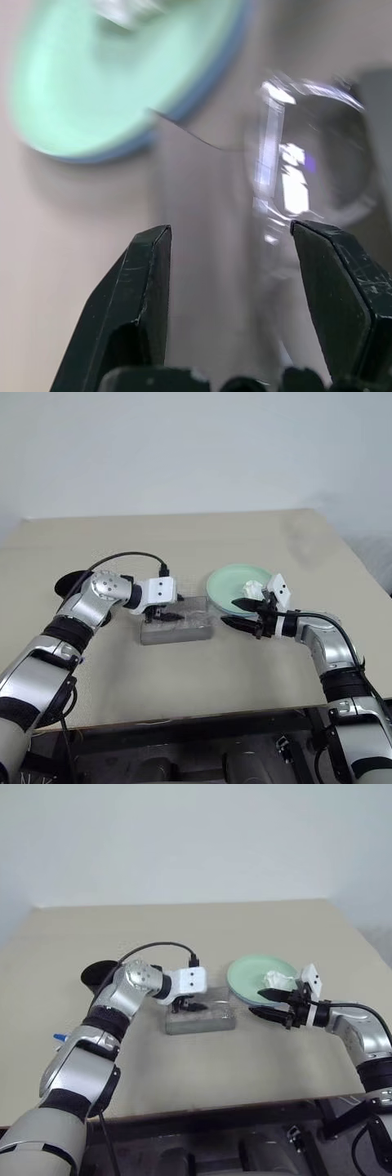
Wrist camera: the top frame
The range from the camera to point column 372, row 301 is 2.5 inches.
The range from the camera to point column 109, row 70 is 9.2 inches.
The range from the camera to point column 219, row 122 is 7.0 inches.
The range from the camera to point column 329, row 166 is 5.4 inches.
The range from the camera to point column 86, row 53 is 9.8 inches.
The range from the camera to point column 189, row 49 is 7.7 inches.
